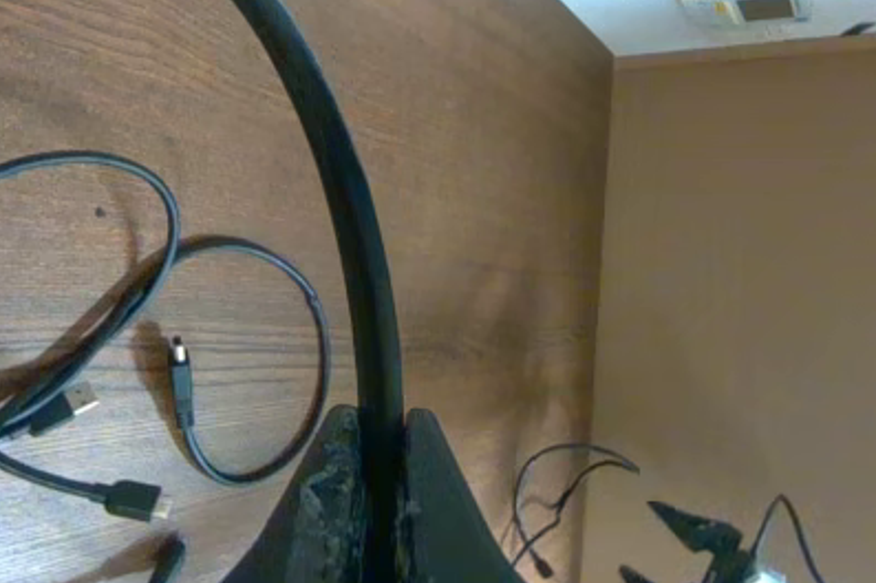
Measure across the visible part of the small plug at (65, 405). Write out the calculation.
Physical size ≈ 3.2 cm
Opposite edges: (29, 426), (90, 391)
Size in the image = √((90 - 29)² + (426 - 391)²) = 70 px
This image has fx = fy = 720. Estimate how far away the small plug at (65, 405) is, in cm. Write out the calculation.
Depth = focal length · physical size / size in the image = 720 · 3.2 / 70 = 32.9 cm
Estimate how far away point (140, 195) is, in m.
0.38
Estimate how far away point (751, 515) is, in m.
0.89
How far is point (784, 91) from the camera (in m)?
0.95
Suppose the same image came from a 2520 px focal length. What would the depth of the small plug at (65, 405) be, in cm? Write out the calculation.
Depth = focal length · physical size / size in the image = 2520 · 3.2 / 70 = 115.2 cm
